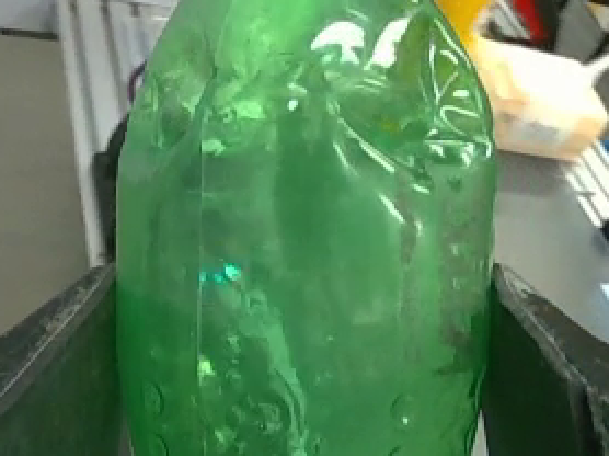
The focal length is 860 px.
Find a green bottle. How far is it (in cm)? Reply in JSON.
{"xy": [307, 110], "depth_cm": 11.4}
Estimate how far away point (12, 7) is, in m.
0.795
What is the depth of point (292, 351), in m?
0.114
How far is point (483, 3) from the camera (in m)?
0.806
